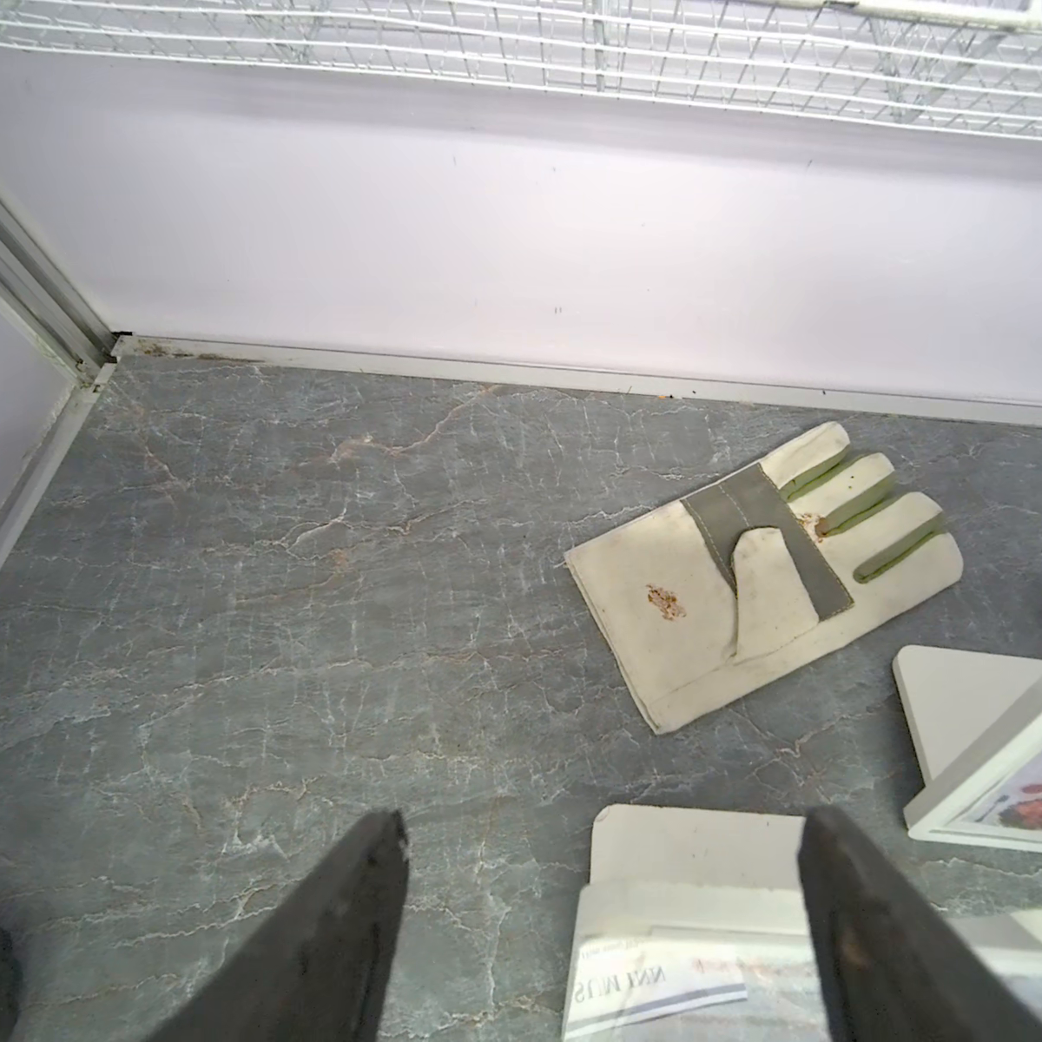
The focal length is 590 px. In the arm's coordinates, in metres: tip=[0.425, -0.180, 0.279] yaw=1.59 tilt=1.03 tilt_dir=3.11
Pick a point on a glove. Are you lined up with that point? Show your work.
Glove: at (741, 580)
Spot straight below the gripper: (555, 885)
Error right in the image ≈ 0.123 m
Error up in the image ≈ 0.168 m
Image right, in the arm's axes = (cos(yaw), sin(yaw)) = (cos(1.59), sin(1.59)) = (-0.019, 1.000)
Image up, in the arm's axes = (-sin(yaw), cos(yaw)) = (-1.000, -0.019)
Move = error right × image right + error up × image up = 0.123 × (-0.019, 1.000) + 0.168 × (-1.000, -0.019) = (-0.170, 0.120) m
New position = tip + move = (0.425, -0.180) + (-0.170, 0.120) = (0.255, -0.060) m
Length of the move = √((-0.170)² + 0.120²) = 0.208 m
Lined up (within 0.02 m)? 0.208 ≥ 0.02, so no
